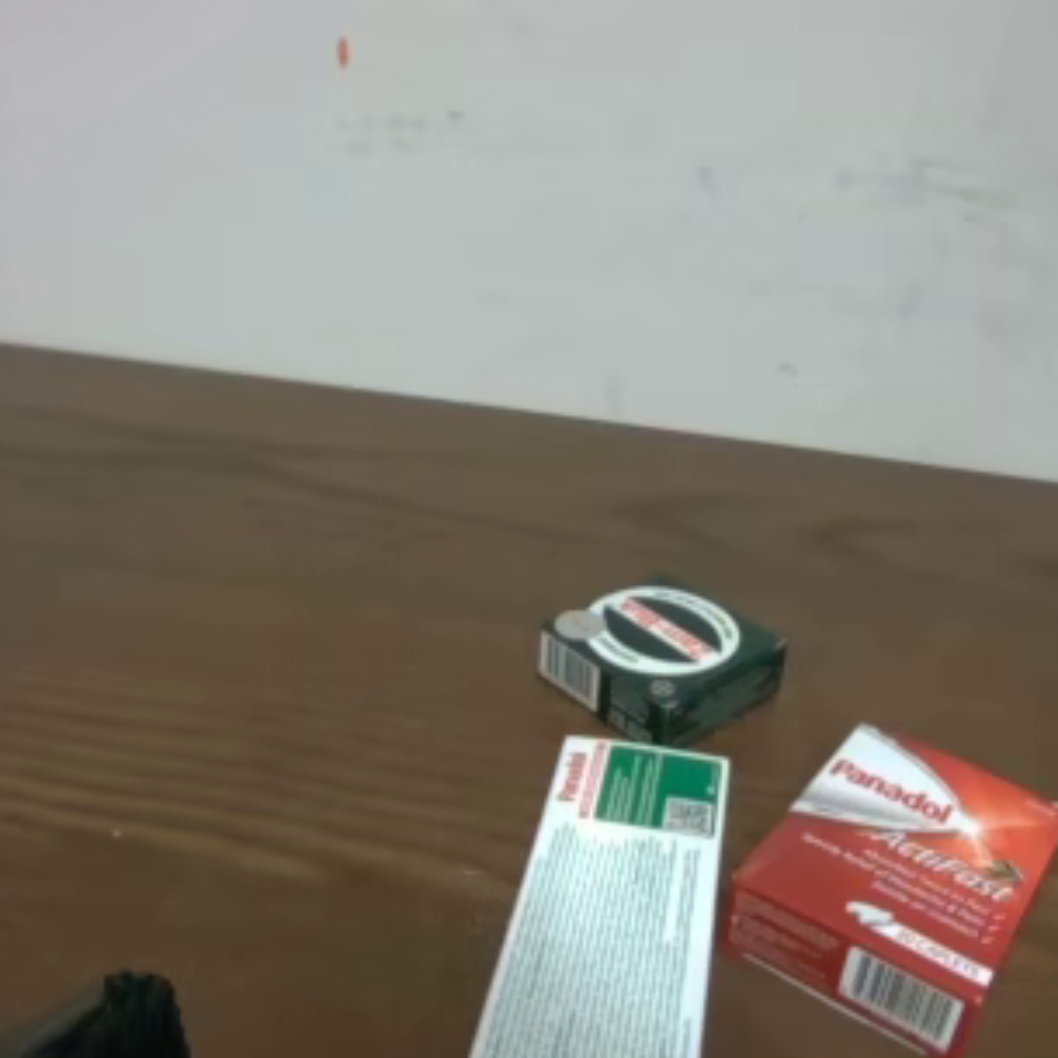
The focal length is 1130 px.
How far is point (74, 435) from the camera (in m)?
0.525
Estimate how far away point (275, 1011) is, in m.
0.277
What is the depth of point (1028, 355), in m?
0.574
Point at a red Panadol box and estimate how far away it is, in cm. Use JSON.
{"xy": [889, 879], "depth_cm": 30.1}
